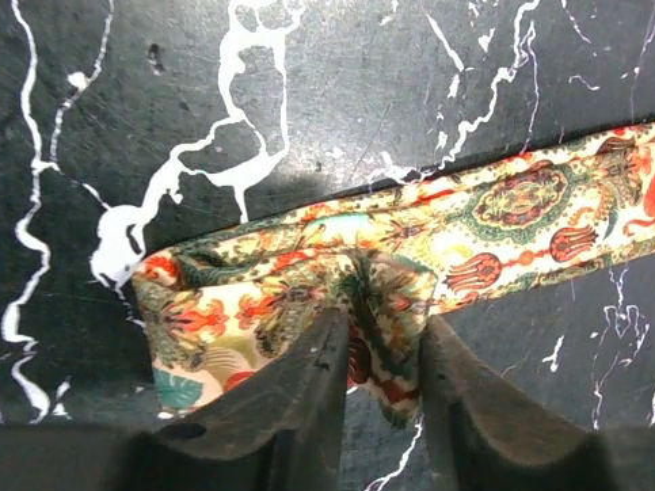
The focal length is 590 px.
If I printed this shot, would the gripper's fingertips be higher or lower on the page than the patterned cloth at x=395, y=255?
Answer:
lower
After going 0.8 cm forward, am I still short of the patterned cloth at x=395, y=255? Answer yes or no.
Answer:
yes
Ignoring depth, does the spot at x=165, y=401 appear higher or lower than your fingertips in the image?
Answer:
lower
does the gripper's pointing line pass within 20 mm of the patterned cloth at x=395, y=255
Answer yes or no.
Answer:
yes
